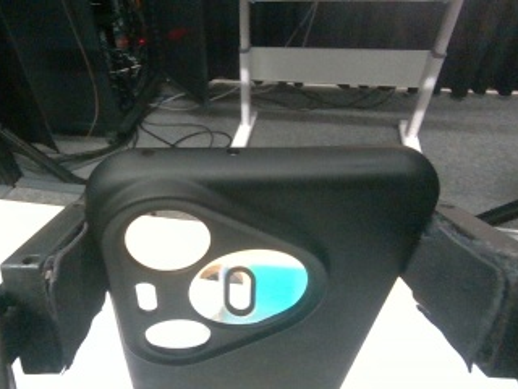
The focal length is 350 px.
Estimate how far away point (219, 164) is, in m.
0.074
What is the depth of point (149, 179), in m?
0.072
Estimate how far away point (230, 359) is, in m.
0.097
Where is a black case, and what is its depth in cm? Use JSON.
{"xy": [332, 206], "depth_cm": 7.6}
